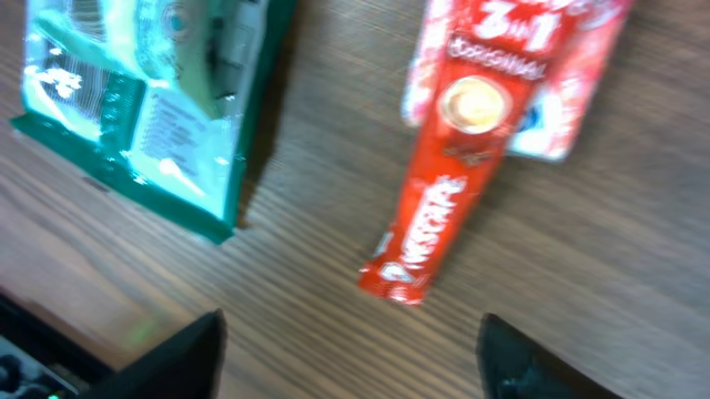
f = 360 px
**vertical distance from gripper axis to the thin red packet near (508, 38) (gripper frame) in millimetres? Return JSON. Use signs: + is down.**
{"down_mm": -71}

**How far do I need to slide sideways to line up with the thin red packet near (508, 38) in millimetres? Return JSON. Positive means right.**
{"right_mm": 41}

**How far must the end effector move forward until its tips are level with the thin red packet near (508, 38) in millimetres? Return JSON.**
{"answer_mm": 31}

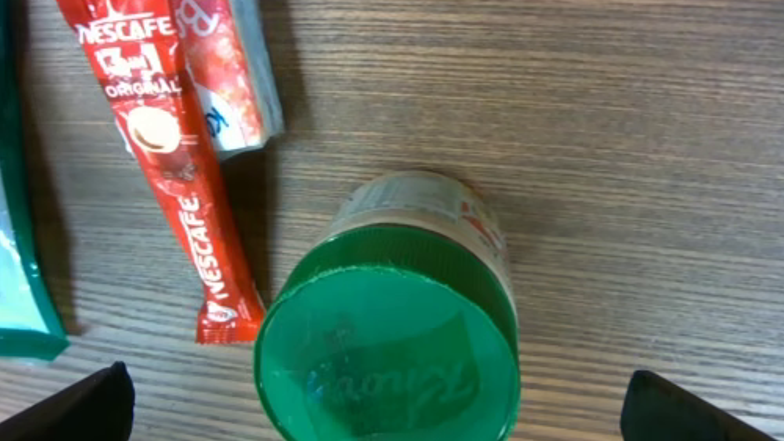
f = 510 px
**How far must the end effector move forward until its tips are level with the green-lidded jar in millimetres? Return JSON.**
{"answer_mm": 22}

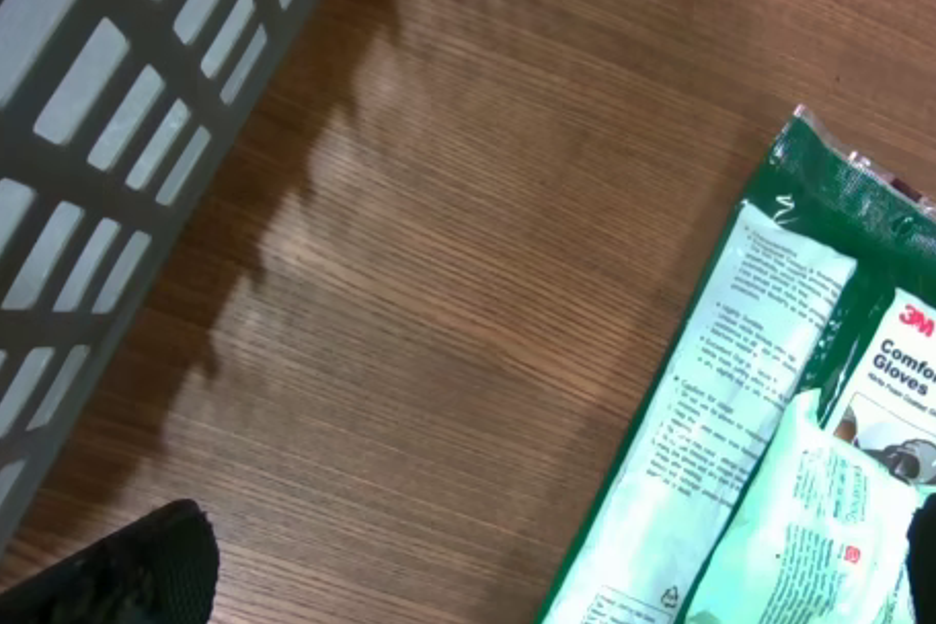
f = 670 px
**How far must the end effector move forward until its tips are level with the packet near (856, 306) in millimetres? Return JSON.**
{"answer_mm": 170}

